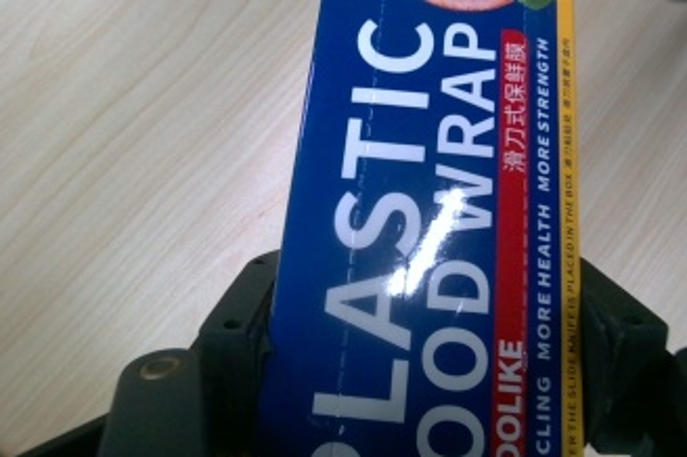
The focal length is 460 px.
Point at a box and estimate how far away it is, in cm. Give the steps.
Location: (422, 393)
Endpoints: (281, 251), (577, 251)
Span in pixels = 577 − 281 = 296 px
Actual span ≈ 5.4 cm
Depth = focal length × actual span ÷ span in pixels = 460 × 5.4 ÷ 296 = 8.4 cm
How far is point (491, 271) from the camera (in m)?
0.082
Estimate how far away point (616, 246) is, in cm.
29.2
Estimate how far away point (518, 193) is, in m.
0.086
